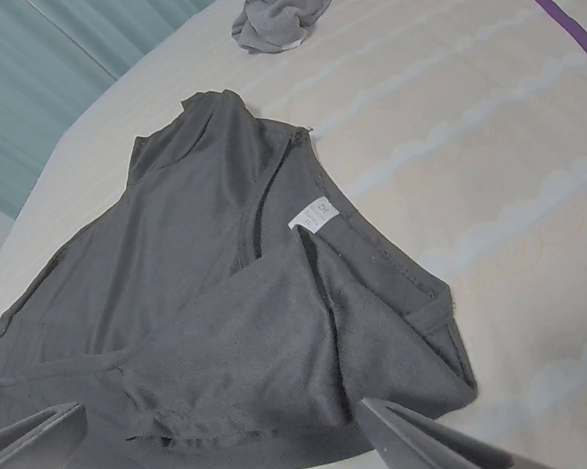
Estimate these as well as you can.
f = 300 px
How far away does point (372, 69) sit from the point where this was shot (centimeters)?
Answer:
About 26.6 cm
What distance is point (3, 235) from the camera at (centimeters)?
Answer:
About 179.6 cm
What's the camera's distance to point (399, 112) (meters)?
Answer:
About 0.224 m
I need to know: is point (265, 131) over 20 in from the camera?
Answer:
No
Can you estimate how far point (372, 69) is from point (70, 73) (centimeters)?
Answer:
About 183.8 cm
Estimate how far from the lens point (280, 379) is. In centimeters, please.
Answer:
About 14.4 cm
